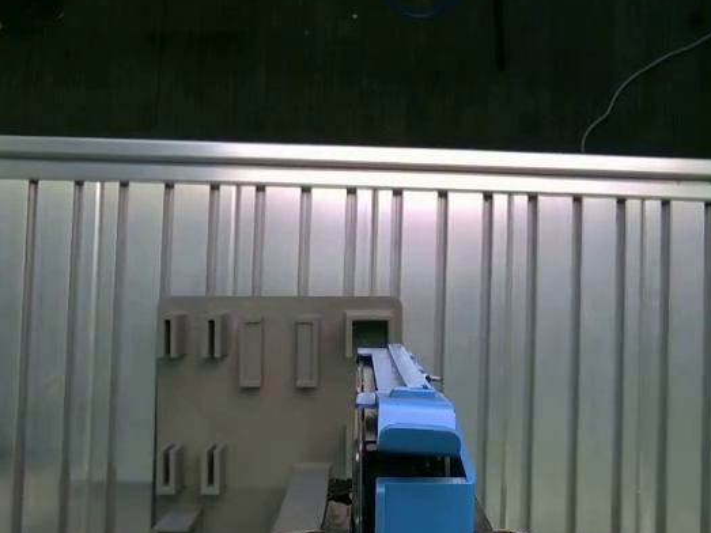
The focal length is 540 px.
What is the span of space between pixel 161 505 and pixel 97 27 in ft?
4.095

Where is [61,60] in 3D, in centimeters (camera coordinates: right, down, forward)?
(-70.8, -49.7, 131.0)

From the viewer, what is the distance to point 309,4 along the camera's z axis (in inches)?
51.15

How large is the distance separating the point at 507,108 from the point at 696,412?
959 millimetres

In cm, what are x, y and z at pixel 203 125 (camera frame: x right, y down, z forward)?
(-36.2, -33.5, 129.2)

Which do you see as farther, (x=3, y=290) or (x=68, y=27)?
(x=68, y=27)

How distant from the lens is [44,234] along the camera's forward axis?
0.469 meters

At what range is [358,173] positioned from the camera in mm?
468

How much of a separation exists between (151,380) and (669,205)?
478mm

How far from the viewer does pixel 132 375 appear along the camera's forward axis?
46.3cm

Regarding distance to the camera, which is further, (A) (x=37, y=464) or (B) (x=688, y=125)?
(B) (x=688, y=125)

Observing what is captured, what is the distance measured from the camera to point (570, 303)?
46.4 centimetres

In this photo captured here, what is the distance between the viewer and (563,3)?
128.3 cm

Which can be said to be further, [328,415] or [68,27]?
[68,27]

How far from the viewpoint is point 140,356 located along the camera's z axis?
46.4 cm

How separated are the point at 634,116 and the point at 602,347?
101.9 cm

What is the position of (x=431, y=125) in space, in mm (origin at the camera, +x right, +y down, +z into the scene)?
(180, -333, 1272)

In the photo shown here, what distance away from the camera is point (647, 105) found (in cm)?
126.8

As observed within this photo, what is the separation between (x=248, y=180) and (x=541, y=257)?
0.264 meters

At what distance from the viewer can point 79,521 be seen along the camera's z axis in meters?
0.459

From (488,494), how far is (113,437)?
0.326 meters
